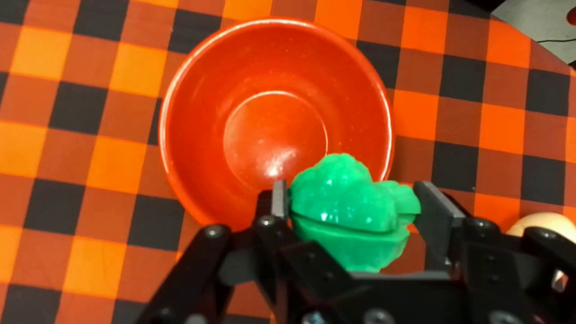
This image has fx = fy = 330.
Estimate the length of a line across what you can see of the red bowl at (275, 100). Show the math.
Real span ≈ 16.0 cm
Edge pixels: (161, 154), (378, 77)
Span in pixels = √((378 - 161)² + (154 - 77)²) = 230 px
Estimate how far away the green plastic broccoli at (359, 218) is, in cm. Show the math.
Real span ≈ 5.5 cm
Edge pixels: (292, 182), (405, 243)
Span in pixels = √((405 - 292)² + (243 - 182)²) = 128 px
Distance from the camera = focal length · real span / span in pixels = 330 · 5.5 / 128 = 14.2 cm
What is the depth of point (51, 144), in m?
0.272
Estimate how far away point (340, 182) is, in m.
0.139
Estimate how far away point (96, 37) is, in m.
0.284
